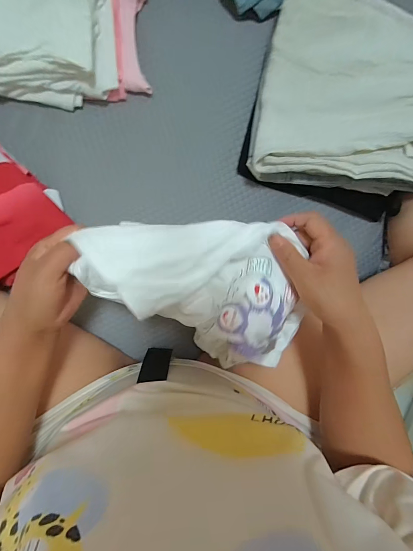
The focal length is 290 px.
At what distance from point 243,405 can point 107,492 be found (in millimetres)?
156

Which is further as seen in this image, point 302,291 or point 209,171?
point 209,171

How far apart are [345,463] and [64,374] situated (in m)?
0.362

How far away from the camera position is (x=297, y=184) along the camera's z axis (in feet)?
1.497

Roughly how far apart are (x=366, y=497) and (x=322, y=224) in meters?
0.247

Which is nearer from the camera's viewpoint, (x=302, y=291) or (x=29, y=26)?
(x=302, y=291)

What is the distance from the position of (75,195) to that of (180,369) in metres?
0.301

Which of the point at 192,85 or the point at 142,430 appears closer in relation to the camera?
the point at 142,430

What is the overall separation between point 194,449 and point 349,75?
0.496 m

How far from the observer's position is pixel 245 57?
1.560ft

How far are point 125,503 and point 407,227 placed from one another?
515mm

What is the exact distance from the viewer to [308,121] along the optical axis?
1.351ft

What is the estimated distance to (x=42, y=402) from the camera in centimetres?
35.7

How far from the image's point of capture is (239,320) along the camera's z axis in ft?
0.934

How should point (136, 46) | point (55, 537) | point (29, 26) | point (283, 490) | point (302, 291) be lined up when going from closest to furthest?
point (55, 537) → point (283, 490) → point (302, 291) → point (29, 26) → point (136, 46)

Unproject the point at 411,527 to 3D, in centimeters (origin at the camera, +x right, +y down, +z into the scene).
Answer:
(14.9, 18.4, 21.1)

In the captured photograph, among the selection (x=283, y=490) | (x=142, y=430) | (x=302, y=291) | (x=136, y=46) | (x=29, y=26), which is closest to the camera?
(x=283, y=490)

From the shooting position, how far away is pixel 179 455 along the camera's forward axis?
0.748ft

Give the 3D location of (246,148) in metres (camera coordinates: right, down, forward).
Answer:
(0.063, -0.201, 0.456)

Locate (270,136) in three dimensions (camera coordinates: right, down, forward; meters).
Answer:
(0.093, -0.202, 0.420)

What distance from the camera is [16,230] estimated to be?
393 millimetres

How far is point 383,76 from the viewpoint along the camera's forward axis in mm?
398

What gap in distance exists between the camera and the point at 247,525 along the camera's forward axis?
0.599ft
